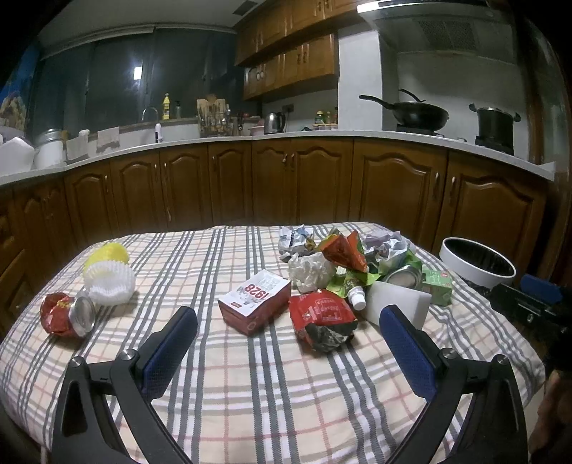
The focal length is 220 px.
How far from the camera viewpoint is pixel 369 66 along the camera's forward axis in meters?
0.984

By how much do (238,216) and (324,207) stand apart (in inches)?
30.92

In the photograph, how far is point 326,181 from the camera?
1.169 meters

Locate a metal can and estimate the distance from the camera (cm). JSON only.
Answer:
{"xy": [404, 277], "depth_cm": 27.8}

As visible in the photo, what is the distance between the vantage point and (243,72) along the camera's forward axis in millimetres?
1844

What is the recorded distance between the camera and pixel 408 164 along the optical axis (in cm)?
79.8

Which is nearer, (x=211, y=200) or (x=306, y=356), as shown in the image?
(x=306, y=356)

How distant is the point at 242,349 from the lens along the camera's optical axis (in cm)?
23.0

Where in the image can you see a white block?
(397, 303)

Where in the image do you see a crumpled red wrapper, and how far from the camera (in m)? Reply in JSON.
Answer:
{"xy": [322, 319], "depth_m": 0.221}

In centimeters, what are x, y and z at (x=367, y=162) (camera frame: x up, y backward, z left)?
(39.1, -94.9, -36.2)

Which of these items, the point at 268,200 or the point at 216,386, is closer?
the point at 216,386

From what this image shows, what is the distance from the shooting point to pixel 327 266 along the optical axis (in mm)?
323

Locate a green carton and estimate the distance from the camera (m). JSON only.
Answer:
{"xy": [437, 286], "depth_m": 0.280}

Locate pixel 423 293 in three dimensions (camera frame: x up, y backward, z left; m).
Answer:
(-0.055, -0.218, -0.152)

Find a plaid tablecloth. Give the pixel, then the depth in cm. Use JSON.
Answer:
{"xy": [250, 386], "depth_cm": 18.6}

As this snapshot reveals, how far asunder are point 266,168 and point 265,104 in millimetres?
1213

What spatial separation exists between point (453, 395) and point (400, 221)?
0.989m

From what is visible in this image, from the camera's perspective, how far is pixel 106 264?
0.262 m

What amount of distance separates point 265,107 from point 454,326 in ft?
8.525

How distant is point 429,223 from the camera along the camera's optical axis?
802 millimetres

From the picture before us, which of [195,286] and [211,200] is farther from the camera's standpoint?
[211,200]
